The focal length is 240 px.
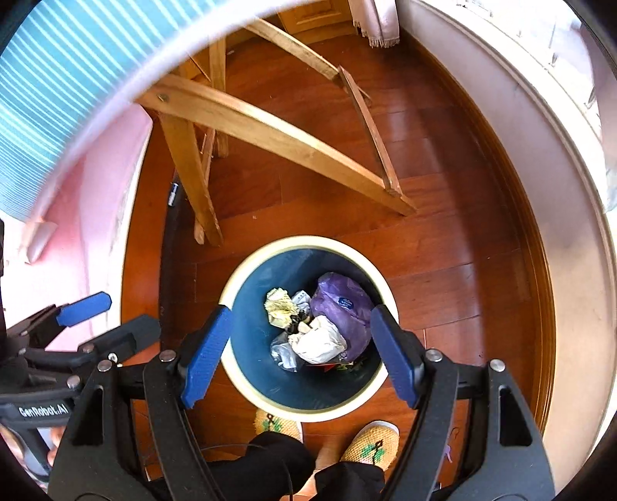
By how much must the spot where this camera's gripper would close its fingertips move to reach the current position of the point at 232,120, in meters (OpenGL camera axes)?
(-0.073, 0.165, -0.089)

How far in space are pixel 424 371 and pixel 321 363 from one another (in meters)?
0.34

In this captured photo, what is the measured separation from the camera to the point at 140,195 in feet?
1.54

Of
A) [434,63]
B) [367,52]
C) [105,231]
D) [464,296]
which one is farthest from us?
[367,52]

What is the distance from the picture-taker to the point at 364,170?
35.7cm

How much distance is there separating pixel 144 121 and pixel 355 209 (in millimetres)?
612

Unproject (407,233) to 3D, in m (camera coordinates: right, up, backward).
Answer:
(0.243, 0.022, -0.511)

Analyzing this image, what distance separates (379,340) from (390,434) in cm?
47.7

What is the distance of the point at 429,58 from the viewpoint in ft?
1.87

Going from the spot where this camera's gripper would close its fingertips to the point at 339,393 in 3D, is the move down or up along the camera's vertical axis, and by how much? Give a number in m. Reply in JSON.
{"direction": "down", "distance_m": 0.193}

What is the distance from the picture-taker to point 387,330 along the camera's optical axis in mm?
91

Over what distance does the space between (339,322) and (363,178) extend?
24.1 centimetres

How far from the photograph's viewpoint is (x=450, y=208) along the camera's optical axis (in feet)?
1.61

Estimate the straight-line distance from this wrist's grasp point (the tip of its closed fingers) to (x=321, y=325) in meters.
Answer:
0.28

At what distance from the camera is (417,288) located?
0.47m

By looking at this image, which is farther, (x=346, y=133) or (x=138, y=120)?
(x=346, y=133)

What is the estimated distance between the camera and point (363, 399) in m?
0.24

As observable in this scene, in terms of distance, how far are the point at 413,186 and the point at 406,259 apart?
0.604 feet

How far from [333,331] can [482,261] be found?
0.39 meters

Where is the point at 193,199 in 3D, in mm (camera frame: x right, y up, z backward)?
(-194, 78, -391)

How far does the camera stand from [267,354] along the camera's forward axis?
36.9cm

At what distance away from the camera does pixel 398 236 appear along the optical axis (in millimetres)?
516

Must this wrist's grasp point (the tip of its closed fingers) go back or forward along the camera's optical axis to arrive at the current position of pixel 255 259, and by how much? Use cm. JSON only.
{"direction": "forward", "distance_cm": 19.0}

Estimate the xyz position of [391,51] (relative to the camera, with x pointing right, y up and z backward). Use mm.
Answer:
(371, 796, -692)

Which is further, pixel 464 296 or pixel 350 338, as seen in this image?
pixel 464 296

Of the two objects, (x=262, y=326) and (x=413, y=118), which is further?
(x=413, y=118)

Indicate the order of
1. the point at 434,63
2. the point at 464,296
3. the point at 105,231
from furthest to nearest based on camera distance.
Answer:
the point at 434,63 → the point at 464,296 → the point at 105,231
